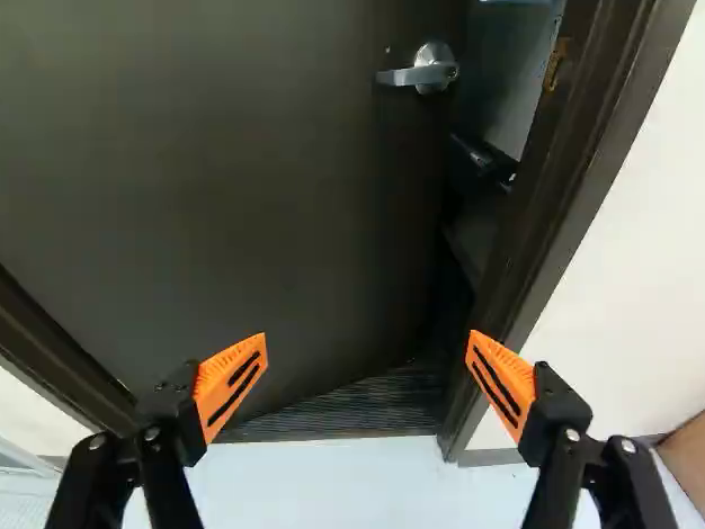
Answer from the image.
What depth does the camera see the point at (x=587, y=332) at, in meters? around 0.446 meters
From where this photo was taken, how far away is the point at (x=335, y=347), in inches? around 36.0 inches
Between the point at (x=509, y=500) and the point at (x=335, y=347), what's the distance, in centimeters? around 70.4 centimeters
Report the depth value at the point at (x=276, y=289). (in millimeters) around 692 millimeters
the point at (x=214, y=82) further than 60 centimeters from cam no
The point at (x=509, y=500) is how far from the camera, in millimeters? around 747 millimeters
